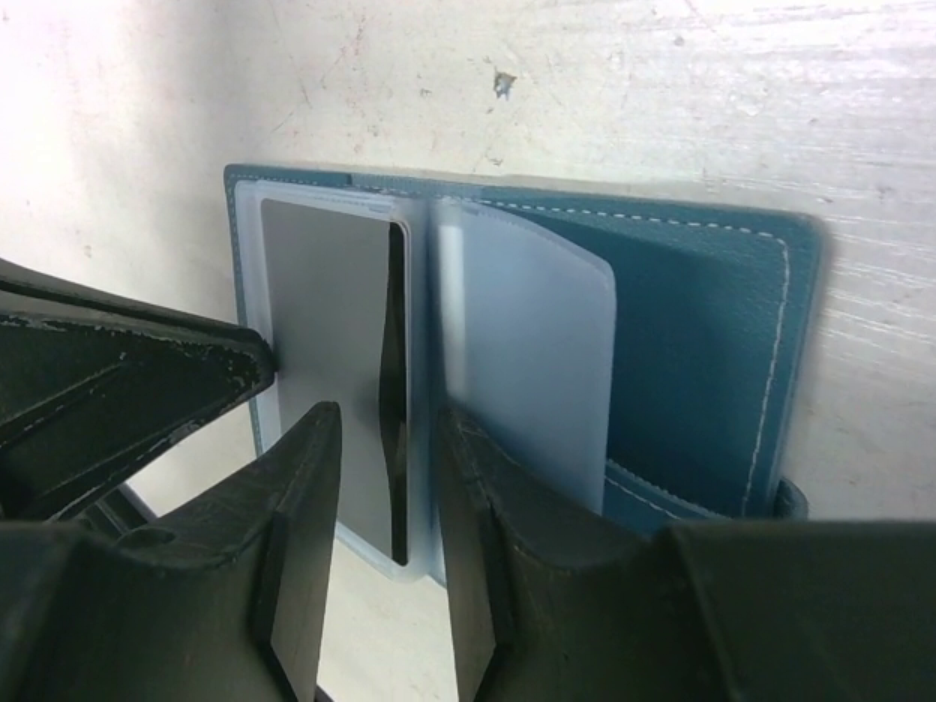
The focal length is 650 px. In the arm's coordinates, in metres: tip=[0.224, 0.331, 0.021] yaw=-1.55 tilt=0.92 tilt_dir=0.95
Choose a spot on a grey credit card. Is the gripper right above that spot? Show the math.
Grey credit card: at (336, 260)
Where the gripper would land: (394, 417)
Gap right in the image ≈ -0.019 m
Gap up in the image ≈ 0.033 m
Image right, in the arm's axes = (cos(yaw), sin(yaw)) = (cos(-1.55), sin(-1.55)) = (0.021, -1.000)
Image up, in the arm's axes = (-sin(yaw), cos(yaw)) = (1.000, 0.021)
Move = gap right * image right + gap up * image up = -0.019 * (0.021, -1.000) + 0.033 * (1.000, 0.021) = (0.033, 0.020) m
Goal = tip + move = (0.224, 0.331) + (0.033, 0.020) = (0.257, 0.351) m
Distance to move = sqrt(0.033^2 + 0.020^2) = 0.039 m
Lined up (within 0.02 m)? 0.039 >= 0.02, so no
